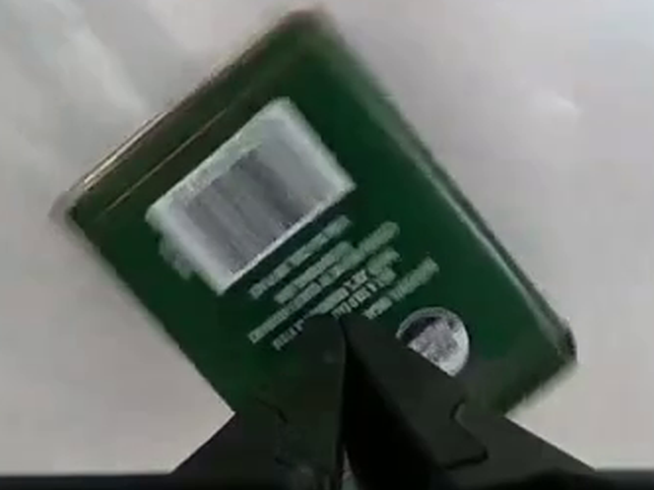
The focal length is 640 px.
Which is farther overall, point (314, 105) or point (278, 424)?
point (314, 105)

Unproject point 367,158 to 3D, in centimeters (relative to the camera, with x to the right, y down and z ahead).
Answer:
(0.8, -1.7, 12.5)

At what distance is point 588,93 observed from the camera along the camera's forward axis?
142mm

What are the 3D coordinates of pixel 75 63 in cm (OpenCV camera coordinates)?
(-5.3, -3.8, 13.0)

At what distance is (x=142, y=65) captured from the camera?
13.1 centimetres

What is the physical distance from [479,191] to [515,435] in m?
0.086

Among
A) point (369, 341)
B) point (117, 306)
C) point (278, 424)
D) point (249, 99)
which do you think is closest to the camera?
point (278, 424)

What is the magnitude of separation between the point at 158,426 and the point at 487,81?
108 mm

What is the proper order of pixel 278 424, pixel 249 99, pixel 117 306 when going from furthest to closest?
pixel 117 306
pixel 249 99
pixel 278 424

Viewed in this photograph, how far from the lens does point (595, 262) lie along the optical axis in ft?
0.494

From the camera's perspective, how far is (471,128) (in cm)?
14.1

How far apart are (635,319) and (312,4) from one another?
103mm

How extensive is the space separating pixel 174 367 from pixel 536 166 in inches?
3.69

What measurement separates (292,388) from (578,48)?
0.342 ft

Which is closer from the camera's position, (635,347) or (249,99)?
(249,99)

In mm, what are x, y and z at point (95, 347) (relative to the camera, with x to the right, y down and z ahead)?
(-53, 24, 143)

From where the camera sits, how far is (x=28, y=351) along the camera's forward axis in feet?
0.467

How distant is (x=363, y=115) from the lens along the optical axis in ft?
0.410

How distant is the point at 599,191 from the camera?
5.78 inches

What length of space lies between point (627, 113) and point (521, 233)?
0.113ft

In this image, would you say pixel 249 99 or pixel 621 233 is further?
pixel 621 233

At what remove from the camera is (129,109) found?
133 millimetres

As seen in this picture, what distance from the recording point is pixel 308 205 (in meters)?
0.125
